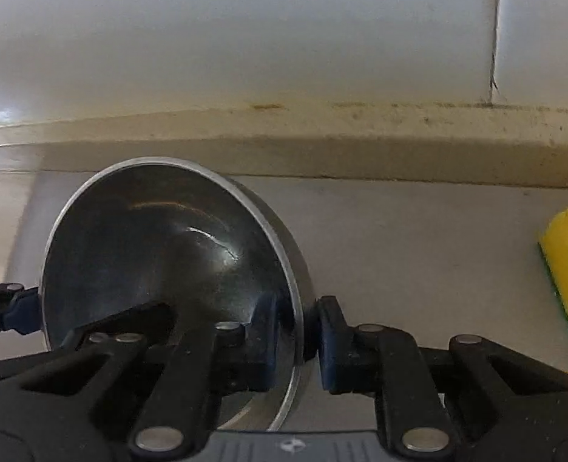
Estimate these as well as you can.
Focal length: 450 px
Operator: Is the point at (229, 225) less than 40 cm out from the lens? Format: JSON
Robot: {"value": true}
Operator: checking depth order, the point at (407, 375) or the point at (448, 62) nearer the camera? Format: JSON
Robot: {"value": "point at (407, 375)"}
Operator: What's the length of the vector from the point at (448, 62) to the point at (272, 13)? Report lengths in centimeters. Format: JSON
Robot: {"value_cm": 6.5}
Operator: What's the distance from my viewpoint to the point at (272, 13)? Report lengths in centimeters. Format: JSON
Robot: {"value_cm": 14.1}
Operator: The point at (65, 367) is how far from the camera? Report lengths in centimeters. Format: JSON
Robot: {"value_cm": 7.7}
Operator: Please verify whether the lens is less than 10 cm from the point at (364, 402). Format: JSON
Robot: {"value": false}
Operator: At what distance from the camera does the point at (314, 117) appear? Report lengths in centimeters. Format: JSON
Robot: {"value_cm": 18.9}
